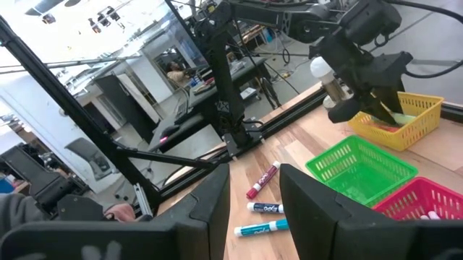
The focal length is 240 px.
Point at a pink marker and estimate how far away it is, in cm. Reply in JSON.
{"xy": [251, 194], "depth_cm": 55.2}
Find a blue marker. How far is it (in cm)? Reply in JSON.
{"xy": [243, 231], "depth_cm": 46.7}
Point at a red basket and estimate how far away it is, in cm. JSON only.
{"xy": [422, 197], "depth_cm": 31.4}
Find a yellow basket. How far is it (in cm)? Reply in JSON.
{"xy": [420, 105], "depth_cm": 45.1}
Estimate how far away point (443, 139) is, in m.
0.405
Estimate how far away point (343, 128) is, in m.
0.589
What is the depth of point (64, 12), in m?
3.488
